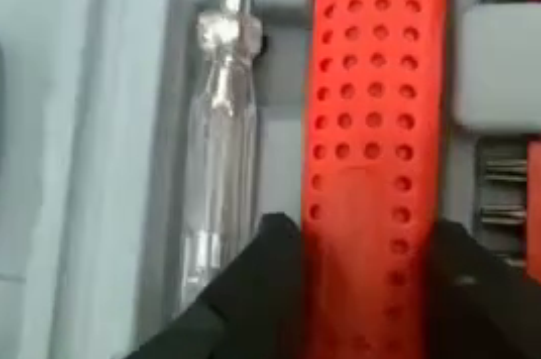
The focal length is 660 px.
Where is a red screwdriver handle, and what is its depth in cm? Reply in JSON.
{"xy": [362, 134], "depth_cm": 10.8}
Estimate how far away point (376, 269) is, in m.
0.10
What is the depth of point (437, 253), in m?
0.09
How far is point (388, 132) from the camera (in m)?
0.11
